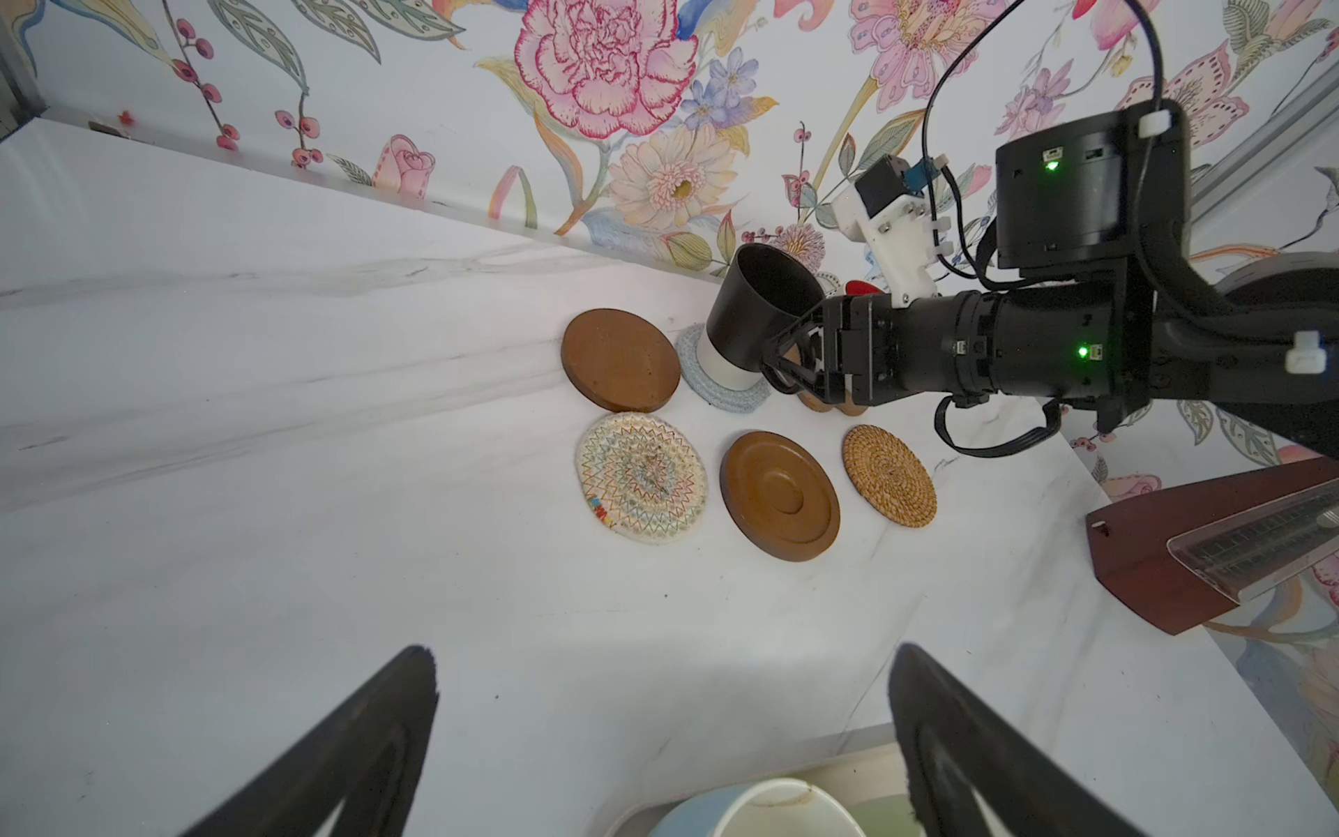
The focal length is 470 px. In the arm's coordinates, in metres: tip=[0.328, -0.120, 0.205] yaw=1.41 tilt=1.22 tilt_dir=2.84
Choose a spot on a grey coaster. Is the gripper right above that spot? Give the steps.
Grey coaster: at (725, 396)
Where the gripper would land: (522, 779)
Gap right in the image ≈ 0.133 m
Gap up in the image ≈ 0.275 m
Image right, in the arm's axes = (cos(yaw), sin(yaw)) = (cos(1.41), sin(1.41)) = (0.160, 0.987)
Image up, in the arm's axes = (-sin(yaw), cos(yaw)) = (-0.987, 0.160)
Move = gap right × image right + gap up × image up = 0.133 × (0.160, 0.987) + 0.275 × (-0.987, 0.160) = (-0.250, 0.175) m
New position = tip + move = (0.328, -0.120) + (-0.250, 0.175) = (0.078, 0.055) m
Length of the move = √((-0.250)² + 0.175²) = 0.305 m
Lined up (within 0.02 m)? 0.305 ≥ 0.02, so no
